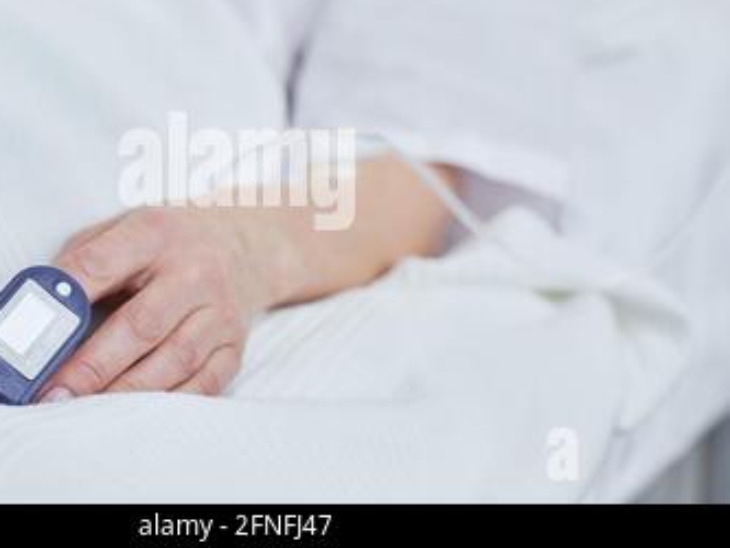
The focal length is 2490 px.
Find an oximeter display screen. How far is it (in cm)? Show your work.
Location: (29, 329)
Endpoints: (3, 358), (55, 301)
Apparent span = √((55 - 3)² + (358 - 301)²) = 77 px
Actual span ≈ 2.4 cm
Distance from the camera = focal length × actual span / apparent span = 2490 × 2.4 / 77 = 77.6 cm
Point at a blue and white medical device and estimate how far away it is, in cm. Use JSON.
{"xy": [16, 343], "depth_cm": 77.8}
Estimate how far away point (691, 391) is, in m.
1.05
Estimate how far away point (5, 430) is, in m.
0.75
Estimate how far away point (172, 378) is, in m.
0.84
